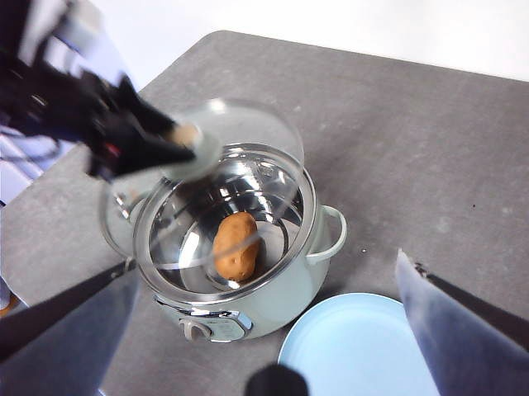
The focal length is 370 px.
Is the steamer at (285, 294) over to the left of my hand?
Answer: Nope.
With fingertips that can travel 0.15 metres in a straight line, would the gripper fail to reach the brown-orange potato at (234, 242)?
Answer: Yep.
